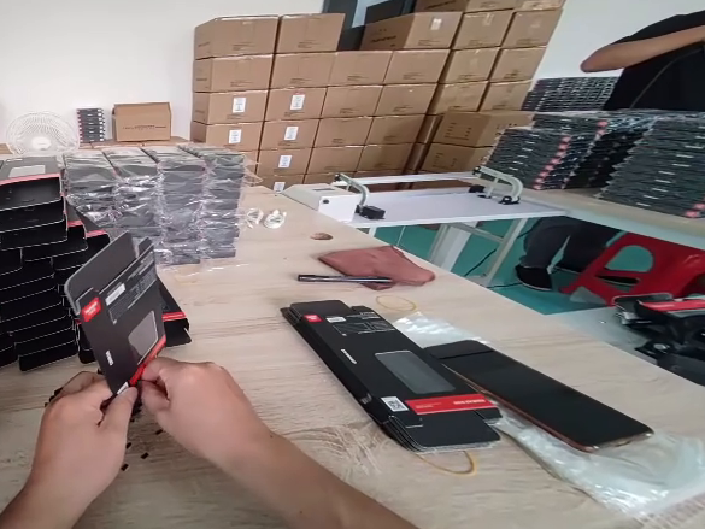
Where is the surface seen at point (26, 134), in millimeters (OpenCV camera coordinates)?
(-1177, -706, 1157)

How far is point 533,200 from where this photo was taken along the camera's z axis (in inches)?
64.05

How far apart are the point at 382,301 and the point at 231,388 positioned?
1.405 ft

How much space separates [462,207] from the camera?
1.527m

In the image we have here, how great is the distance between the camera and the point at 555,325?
811 millimetres

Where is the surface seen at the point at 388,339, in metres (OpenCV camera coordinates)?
(0.036, 0.122, 0.592)

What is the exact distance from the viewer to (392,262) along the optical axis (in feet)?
2.884

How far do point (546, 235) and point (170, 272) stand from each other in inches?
92.19

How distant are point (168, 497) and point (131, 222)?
48.5cm

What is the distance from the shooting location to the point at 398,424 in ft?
1.540

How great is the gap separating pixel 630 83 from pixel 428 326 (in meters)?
1.978

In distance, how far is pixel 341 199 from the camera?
47.63 inches

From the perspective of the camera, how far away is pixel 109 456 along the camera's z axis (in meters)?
0.266

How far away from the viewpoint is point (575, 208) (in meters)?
1.581

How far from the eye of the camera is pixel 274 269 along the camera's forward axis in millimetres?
762

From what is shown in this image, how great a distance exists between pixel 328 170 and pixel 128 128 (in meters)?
1.380

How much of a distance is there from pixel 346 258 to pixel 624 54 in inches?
69.68

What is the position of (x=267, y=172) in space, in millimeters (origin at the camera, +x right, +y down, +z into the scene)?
(-458, -785, 2615)
